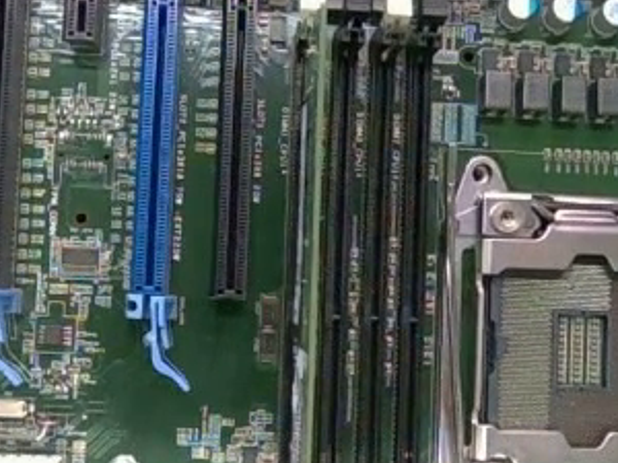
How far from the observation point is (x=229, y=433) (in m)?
0.214

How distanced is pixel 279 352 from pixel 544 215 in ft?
0.266

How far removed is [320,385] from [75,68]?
108 mm

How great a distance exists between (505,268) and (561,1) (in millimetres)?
75

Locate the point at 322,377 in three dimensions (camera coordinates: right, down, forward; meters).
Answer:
(0.004, 0.039, 0.216)

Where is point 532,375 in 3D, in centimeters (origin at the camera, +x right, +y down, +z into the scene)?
(6.0, 3.9, 22.0)

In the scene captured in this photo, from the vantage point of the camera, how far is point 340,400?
21.5 centimetres

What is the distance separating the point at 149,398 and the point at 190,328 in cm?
2.2

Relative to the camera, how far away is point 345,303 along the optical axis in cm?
21.8

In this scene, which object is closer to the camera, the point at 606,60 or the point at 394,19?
the point at 394,19

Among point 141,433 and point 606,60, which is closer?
point 141,433

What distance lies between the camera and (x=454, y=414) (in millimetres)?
218

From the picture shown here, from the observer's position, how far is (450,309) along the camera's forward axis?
21.9 cm

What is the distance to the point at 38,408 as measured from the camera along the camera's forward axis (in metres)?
0.210

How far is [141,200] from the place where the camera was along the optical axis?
0.211m

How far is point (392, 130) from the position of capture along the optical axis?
0.735 feet

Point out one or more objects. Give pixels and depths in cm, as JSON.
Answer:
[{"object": "empty processor socket", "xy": [577, 354], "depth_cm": 22.2}, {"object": "ram", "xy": [301, 287], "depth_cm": 21.8}]
